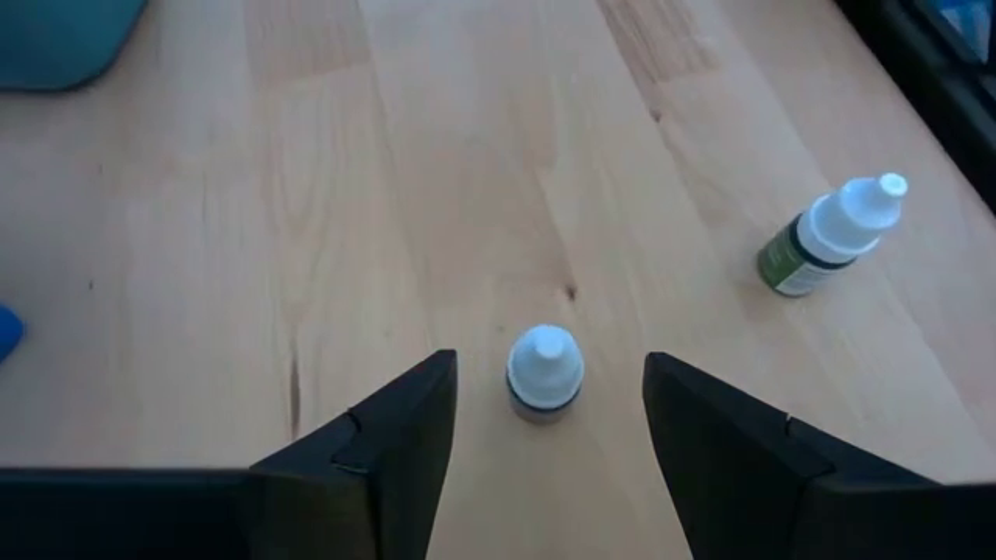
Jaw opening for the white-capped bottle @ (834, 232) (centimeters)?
1.7 cm
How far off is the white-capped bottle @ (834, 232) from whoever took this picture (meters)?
0.126 m
